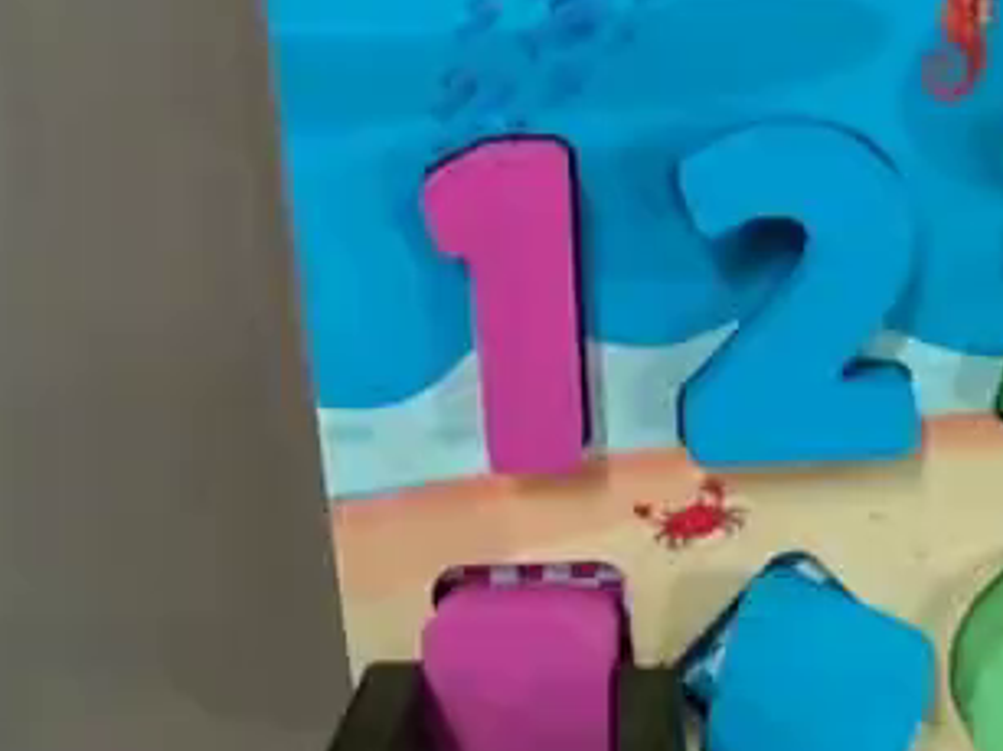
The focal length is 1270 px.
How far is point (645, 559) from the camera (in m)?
0.160
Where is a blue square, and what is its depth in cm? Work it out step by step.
Location: (824, 687)
Endpoints: (723, 661), (908, 742)
Size in the image = √((908 - 723)² + (742 - 661)²) = 202 px
True size ≈ 2.6 cm
Distance from the camera = focal length × true size / size in the image = 1270 × 2.6 / 202 = 16.3 cm
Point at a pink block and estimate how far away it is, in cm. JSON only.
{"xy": [521, 661], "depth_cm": 15.0}
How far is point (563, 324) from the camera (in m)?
0.147
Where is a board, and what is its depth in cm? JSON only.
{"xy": [949, 40], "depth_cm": 14.2}
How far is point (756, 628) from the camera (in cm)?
15.7
